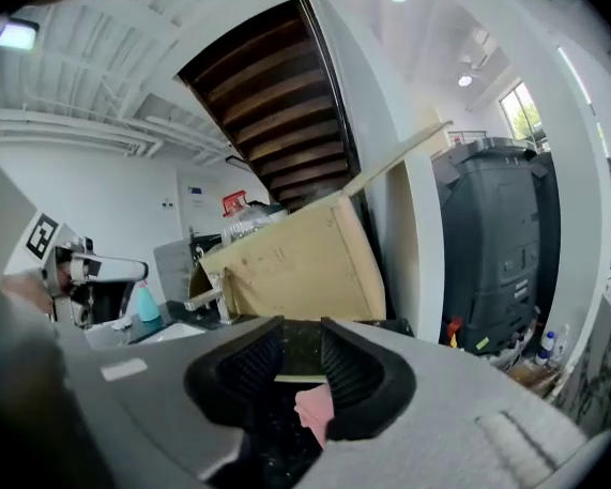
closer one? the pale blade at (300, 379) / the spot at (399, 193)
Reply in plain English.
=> Between the pale blade at (300, 379) and the spot at (399, 193), the one closer to the camera is the pale blade at (300, 379).
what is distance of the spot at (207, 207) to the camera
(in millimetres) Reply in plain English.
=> The camera is separated from the spot at (207, 207) by 2550 mm.
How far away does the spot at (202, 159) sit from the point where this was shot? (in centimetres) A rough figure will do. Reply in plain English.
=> The depth of the spot at (202, 159) is 235 cm.
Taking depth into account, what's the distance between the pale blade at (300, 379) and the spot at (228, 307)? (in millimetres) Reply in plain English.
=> The direct distance between the pale blade at (300, 379) and the spot at (228, 307) works out to 313 mm.
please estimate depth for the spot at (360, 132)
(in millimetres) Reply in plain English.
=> In camera coordinates, the spot at (360, 132) has a depth of 1225 mm.
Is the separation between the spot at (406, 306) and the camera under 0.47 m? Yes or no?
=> no
